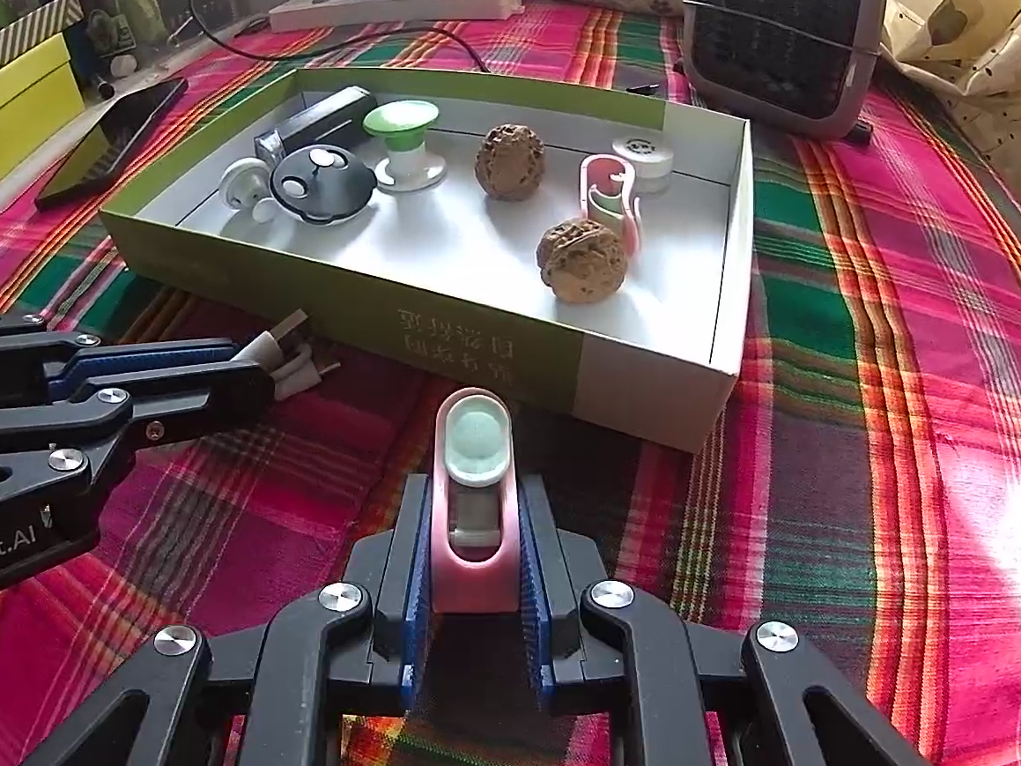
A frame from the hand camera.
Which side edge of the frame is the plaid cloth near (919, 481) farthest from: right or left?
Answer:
left
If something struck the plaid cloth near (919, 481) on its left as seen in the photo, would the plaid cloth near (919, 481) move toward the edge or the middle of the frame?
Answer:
the edge
